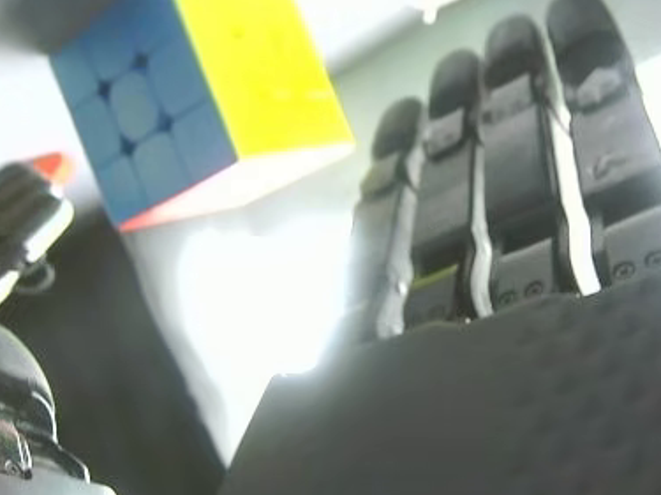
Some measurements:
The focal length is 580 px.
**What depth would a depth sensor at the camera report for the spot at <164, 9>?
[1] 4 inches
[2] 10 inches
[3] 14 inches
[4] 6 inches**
2

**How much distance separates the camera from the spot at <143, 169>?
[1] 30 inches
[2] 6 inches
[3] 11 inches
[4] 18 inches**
3

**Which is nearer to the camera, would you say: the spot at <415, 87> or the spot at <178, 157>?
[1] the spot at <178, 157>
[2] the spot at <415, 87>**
1

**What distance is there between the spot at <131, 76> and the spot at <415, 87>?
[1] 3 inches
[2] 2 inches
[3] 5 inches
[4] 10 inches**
4

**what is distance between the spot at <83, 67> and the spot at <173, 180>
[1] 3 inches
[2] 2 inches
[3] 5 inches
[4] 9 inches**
1

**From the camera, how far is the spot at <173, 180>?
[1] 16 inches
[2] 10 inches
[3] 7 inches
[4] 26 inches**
2

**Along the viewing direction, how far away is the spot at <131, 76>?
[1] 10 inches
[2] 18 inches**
1

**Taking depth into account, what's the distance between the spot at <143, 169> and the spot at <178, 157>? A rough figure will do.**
1 inch

